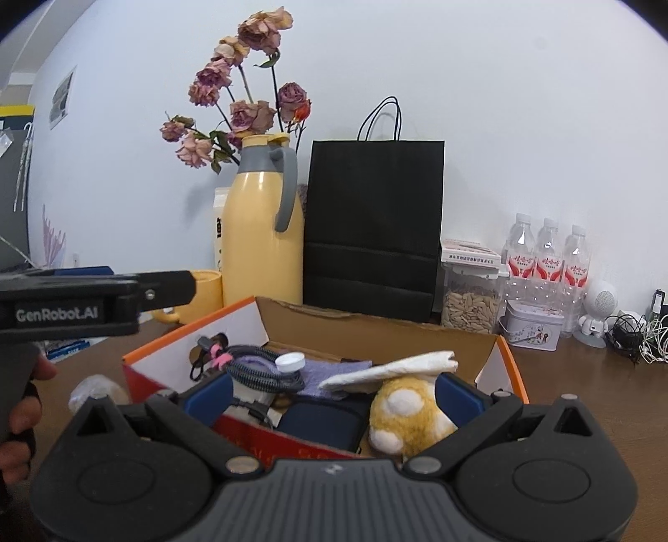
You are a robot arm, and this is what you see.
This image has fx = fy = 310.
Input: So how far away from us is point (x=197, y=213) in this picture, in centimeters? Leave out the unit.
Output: 79.7
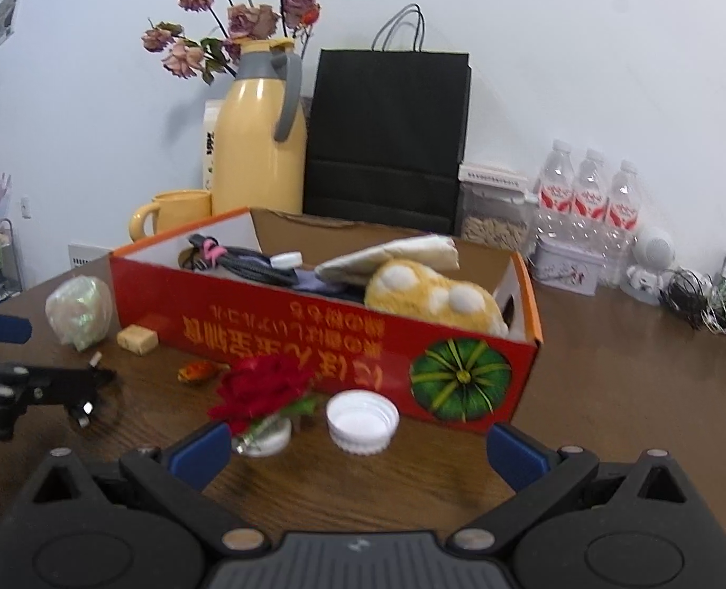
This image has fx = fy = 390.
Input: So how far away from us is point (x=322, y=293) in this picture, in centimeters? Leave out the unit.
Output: 33.3
